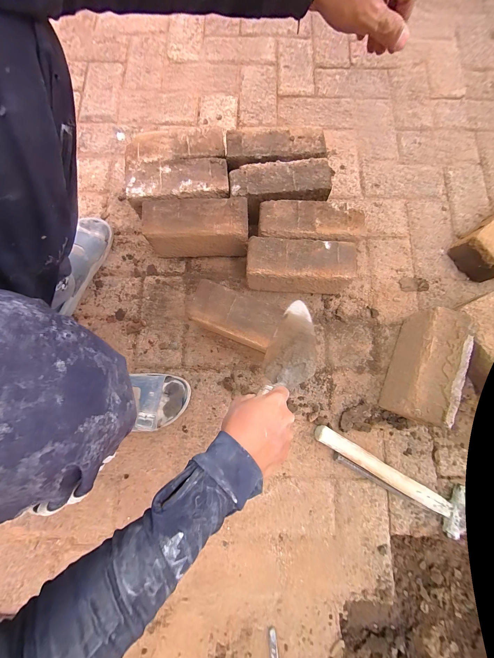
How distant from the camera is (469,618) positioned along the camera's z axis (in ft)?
1.693

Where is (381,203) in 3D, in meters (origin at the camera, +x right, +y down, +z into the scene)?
(0.341, -0.318, 0.615)

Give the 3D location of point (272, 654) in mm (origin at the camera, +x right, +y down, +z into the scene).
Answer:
(46, 591, 439)

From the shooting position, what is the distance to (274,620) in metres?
0.457

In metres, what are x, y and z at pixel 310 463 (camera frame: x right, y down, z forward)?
(0.131, 0.278, 0.500)

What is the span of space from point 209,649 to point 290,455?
1.231ft

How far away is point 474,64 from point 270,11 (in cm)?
92.0

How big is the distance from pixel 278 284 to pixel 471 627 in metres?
0.835

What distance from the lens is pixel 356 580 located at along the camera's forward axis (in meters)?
0.461

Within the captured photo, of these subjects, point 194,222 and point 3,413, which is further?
point 194,222

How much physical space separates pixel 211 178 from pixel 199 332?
0.325 m

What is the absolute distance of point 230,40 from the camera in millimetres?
726

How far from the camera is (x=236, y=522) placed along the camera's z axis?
48.2 centimetres

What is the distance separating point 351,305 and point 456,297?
251 mm

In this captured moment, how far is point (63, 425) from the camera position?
0.121m

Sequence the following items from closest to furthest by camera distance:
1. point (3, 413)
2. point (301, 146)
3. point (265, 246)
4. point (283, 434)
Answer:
point (3, 413)
point (283, 434)
point (265, 246)
point (301, 146)

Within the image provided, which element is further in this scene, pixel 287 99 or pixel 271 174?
pixel 287 99

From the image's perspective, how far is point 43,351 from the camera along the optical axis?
12.0 centimetres

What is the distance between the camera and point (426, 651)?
0.508m

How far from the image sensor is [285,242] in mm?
473

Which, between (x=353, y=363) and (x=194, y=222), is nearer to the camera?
(x=194, y=222)

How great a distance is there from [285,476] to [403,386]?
11.50 inches

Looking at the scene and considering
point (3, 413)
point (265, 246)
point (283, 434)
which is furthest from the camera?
point (265, 246)
